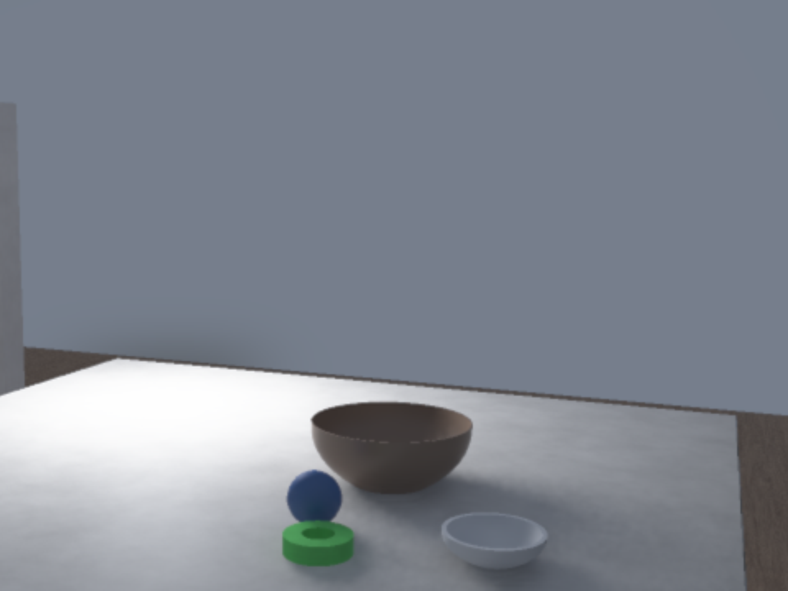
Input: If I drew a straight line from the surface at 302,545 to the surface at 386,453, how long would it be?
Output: around 183 millimetres
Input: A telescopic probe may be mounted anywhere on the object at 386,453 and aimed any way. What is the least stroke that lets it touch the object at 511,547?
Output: around 110 millimetres
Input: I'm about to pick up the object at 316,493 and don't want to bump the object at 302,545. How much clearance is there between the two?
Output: around 13 millimetres
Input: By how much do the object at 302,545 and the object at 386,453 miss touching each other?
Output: around 112 millimetres
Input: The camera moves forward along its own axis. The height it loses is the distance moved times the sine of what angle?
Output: around 8°
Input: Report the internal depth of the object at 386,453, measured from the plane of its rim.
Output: around 71 millimetres
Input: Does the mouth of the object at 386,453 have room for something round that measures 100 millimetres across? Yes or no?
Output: yes
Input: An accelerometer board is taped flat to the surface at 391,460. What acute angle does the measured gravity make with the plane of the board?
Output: around 14°
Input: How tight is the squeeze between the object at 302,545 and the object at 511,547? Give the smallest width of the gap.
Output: around 83 millimetres
